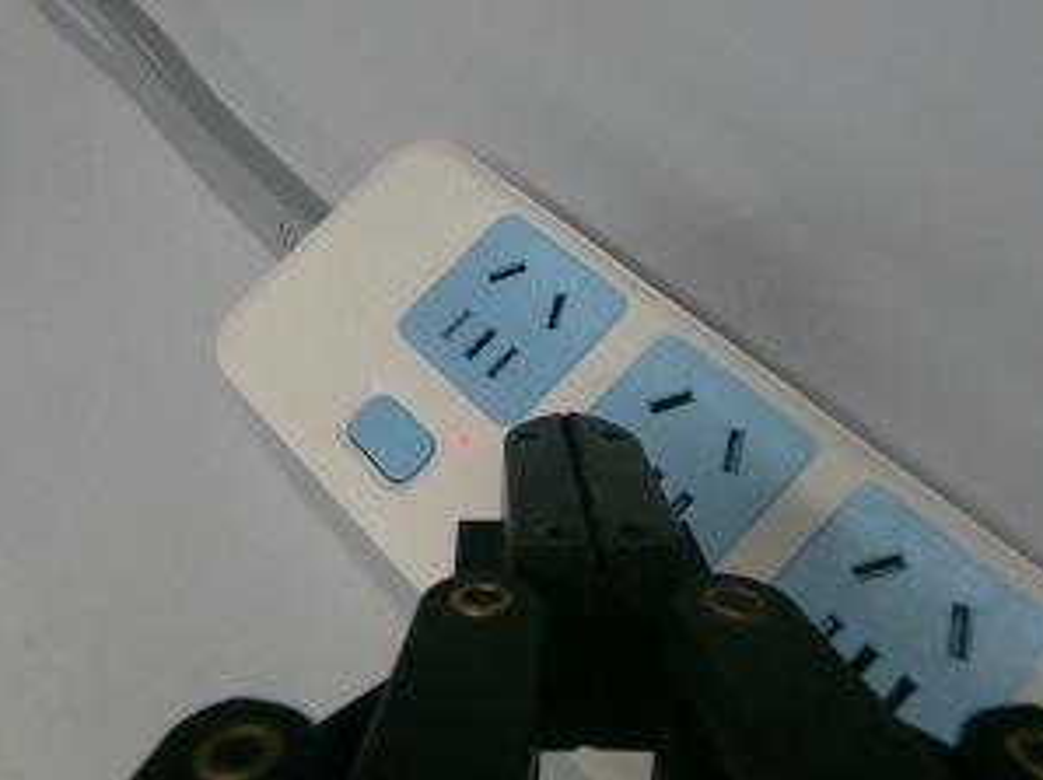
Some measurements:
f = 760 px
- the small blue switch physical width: 1.1 centimetres.
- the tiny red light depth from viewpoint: 14.1 centimetres.
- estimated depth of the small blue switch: 14.5 centimetres.
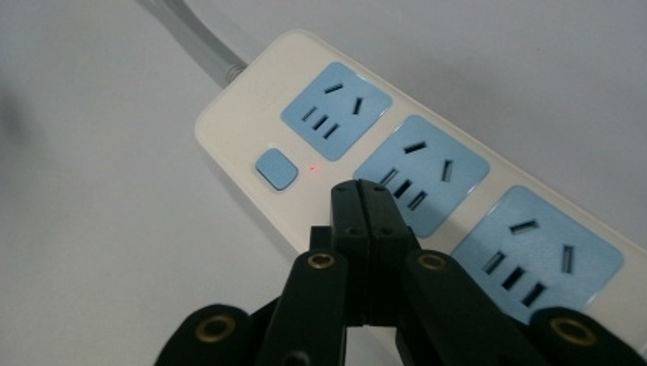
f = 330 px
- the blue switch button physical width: 1.2 centimetres.
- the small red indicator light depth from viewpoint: 12.4 centimetres.
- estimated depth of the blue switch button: 12.9 centimetres.
